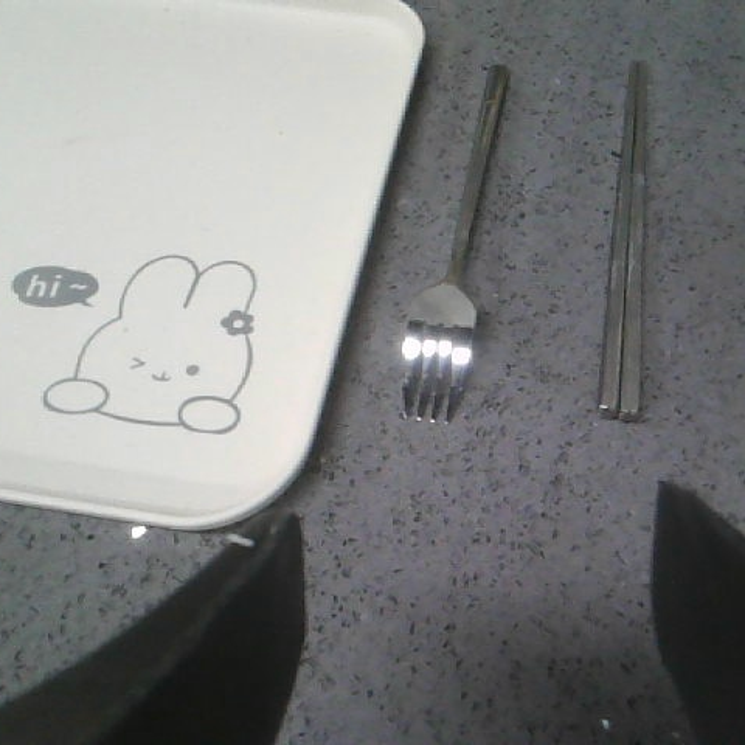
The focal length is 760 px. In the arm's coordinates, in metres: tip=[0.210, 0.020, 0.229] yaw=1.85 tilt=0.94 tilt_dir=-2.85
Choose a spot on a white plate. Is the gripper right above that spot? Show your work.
White plate: pixel (185, 154)
Spot straight below the gripper: (497, 701)
Gap right in the image ≈ -0.125 m
Gap up in the image ≈ 0.214 m
Image right, in the arm's axes = (cos(yaw), sin(yaw)) = (cos(1.85), sin(1.85)) = (-0.276, 0.961)
Image up, in the arm's axes = (-sin(yaw), cos(yaw)) = (-0.961, -0.276)
Move = gap right · image right + gap up · image up = -0.125 · (-0.276, 0.961) + 0.214 · (-0.961, -0.276) = (-0.171, -0.179) m
New position = tip + move = (0.210, 0.020) + (-0.171, -0.179) = (0.039, -0.159) m
Length of the move = √((-0.171)² + (-0.179)²) = 0.248 m
Lined up (within 0.02 m)? 0.248 ≥ 0.02, so no
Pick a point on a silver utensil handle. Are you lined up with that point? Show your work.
Silver utensil handle: pixel (495, 89)
Spot straight below the gripper: (497, 701)
Gap right in the image ≈ 0.008 m
Gap up in the image ≈ 0.253 m
Image right, in the arm's axes = (cos(yaw), sin(yaw)) = (cos(1.85), sin(1.85)) = (-0.276, 0.961)
Image up, in the arm's axes = (-sin(yaw), cos(yaw)) = (-0.961, -0.276)
Move = gap right · image right + gap up · image up = 0.008 · (-0.276, 0.961) + 0.253 · (-0.961, -0.276) = (-0.245, -0.062) m
New position = tip + move = (0.210, 0.020) + (-0.245, -0.062) = (-0.035, -0.042) m
Length of the move = √((-0.245)² + (-0.062)²) = 0.253 m
Lined up (within 0.02 m)? 0.253 ≥ 0.02, so no
